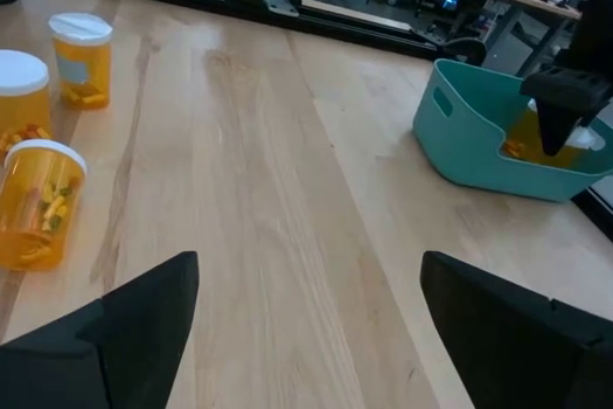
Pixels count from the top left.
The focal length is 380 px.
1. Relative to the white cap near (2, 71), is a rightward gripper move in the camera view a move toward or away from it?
away from
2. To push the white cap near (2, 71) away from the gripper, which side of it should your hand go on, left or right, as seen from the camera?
right
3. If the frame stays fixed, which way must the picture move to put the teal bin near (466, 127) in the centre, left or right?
left
